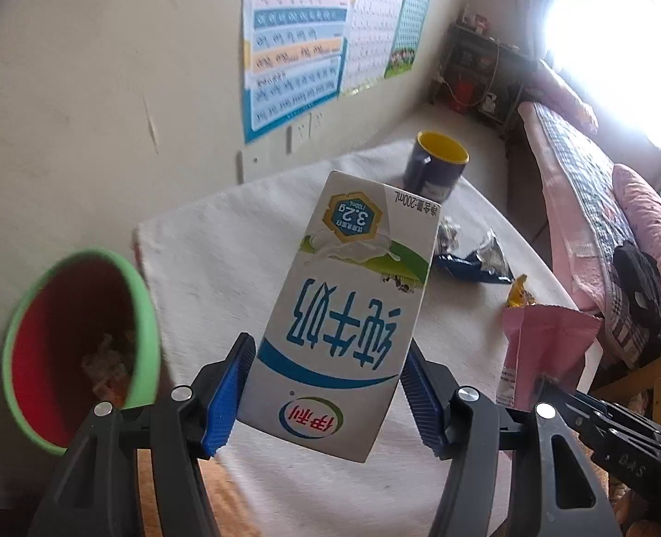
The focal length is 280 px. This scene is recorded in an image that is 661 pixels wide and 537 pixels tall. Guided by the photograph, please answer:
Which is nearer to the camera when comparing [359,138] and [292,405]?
[292,405]

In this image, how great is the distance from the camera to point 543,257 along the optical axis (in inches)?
23.79

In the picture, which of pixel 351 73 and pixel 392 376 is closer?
pixel 392 376

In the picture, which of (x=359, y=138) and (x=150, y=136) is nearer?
(x=150, y=136)

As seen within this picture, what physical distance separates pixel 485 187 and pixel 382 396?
58.98 inches

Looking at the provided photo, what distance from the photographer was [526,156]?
3.683 feet

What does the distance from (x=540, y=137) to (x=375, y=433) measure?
55.41 inches

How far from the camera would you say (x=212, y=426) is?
65mm

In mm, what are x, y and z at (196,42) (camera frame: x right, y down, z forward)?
(-192, -328, 278)

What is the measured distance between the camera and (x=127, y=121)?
27.0cm

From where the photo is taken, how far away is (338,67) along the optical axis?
642 mm

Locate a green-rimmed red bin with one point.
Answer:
(81, 346)

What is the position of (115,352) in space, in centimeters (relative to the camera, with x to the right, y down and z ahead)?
(-34.1, 13.3, 34.1)

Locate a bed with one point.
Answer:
(602, 198)

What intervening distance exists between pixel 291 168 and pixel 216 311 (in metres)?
0.58

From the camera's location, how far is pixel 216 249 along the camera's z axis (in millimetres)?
311

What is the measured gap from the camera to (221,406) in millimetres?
74

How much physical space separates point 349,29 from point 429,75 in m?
1.37

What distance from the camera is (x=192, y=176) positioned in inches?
17.70
